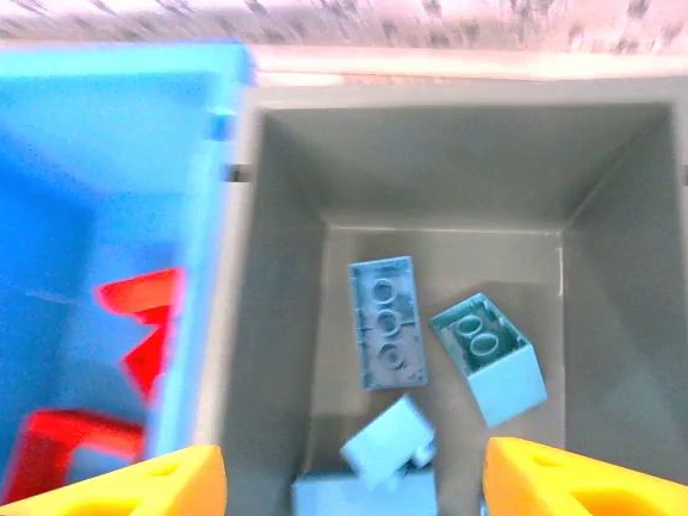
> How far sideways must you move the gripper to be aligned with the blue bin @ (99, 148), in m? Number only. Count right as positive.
-0.130
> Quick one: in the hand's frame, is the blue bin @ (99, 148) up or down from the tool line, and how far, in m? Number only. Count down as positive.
-0.035
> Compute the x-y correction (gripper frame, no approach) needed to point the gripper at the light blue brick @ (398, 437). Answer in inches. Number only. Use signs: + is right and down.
0.7, 2.2
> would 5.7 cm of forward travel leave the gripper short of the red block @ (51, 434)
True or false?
true
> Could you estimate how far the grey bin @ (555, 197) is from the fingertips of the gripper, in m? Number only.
0.165
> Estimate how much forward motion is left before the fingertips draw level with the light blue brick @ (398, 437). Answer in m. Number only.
0.066
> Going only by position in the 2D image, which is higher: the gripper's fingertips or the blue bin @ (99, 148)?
the blue bin @ (99, 148)
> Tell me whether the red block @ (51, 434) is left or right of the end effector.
left
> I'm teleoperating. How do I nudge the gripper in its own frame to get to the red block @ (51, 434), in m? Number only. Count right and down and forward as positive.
-0.151, 0.095, 0.110
